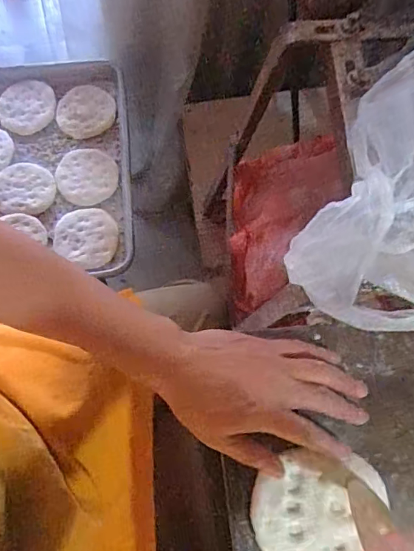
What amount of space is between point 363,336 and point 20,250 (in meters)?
0.307

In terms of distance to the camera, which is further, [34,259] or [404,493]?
[404,493]

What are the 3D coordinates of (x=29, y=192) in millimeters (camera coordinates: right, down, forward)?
(-305, -143, 761)

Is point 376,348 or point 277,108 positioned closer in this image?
point 376,348

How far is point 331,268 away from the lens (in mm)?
299

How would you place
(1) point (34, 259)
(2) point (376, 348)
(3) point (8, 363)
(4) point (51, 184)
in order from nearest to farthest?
(1) point (34, 259) → (2) point (376, 348) → (3) point (8, 363) → (4) point (51, 184)

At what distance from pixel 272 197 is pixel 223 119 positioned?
41.2 centimetres

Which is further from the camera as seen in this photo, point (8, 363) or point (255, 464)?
point (8, 363)

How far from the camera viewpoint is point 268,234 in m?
0.607

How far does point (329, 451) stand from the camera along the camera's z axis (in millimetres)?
387

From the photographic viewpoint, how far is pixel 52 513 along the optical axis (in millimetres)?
438

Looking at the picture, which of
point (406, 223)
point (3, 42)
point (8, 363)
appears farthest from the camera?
point (3, 42)

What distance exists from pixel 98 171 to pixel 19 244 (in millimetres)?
466

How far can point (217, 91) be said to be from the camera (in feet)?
3.110

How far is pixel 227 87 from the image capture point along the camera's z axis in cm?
93.3

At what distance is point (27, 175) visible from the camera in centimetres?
76.8

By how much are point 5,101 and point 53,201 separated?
0.776 feet

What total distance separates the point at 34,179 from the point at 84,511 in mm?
534

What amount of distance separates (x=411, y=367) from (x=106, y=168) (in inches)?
21.89

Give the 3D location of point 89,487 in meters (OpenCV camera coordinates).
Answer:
(-0.131, 0.234, 0.497)

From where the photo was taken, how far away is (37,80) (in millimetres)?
843

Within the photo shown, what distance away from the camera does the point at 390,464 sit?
1.332 ft

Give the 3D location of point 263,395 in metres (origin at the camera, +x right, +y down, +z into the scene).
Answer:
(0.043, 0.095, 0.374)
